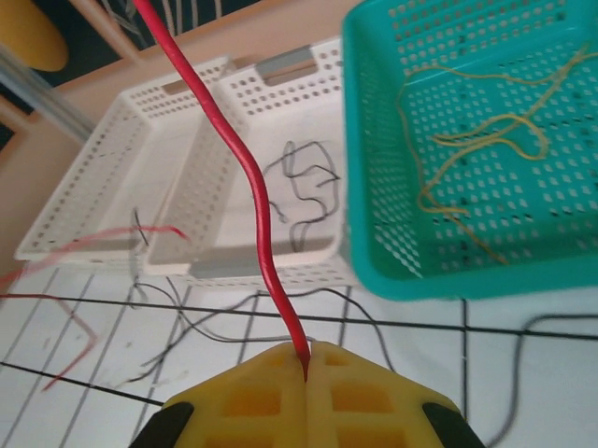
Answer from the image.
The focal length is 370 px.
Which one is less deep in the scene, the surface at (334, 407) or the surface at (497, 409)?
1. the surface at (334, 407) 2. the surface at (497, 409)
1
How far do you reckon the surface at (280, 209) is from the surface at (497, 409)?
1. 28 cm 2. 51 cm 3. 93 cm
1
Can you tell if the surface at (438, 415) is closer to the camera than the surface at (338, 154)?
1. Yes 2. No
1
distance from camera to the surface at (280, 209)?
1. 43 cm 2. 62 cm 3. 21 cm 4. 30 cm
1
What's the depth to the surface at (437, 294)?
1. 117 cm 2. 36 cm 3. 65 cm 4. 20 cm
4
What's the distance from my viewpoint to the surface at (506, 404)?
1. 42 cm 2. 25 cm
2
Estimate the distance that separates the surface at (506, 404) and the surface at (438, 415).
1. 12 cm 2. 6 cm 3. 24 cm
3
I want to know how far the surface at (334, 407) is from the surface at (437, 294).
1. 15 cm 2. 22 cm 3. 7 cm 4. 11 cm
1
